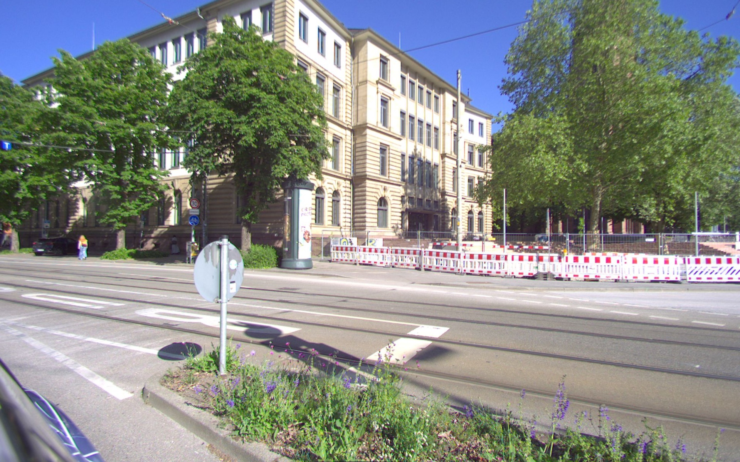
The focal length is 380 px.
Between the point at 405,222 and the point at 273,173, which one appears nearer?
the point at 273,173

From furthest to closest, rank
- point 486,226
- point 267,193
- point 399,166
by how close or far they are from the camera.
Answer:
1. point 486,226
2. point 399,166
3. point 267,193

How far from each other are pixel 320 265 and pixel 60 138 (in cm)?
1625

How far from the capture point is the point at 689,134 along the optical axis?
2445 centimetres

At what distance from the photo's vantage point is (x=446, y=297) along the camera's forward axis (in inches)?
410

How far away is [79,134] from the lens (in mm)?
24125

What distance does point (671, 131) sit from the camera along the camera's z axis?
22.5 m

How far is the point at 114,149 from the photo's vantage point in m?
28.2

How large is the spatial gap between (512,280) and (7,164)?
40.0 m

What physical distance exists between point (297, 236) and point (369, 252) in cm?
467

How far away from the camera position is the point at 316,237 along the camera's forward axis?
29907 millimetres

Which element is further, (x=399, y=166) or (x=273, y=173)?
(x=399, y=166)

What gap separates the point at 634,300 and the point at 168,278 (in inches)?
608

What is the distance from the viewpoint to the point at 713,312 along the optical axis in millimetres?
8382

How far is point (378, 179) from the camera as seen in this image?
3481cm

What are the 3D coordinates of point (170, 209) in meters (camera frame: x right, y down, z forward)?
(-16.65, -1.69, 32.99)

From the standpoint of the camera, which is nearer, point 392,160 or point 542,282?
point 542,282

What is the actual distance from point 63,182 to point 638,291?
134ft

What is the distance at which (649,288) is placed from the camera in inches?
511

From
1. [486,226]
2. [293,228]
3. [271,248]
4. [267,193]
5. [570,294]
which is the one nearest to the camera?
[570,294]

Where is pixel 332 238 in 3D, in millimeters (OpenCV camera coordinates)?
(-2324, 613, 27871)

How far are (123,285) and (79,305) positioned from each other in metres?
4.39

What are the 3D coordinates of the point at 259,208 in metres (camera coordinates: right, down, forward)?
(-5.50, -1.10, 20.20)
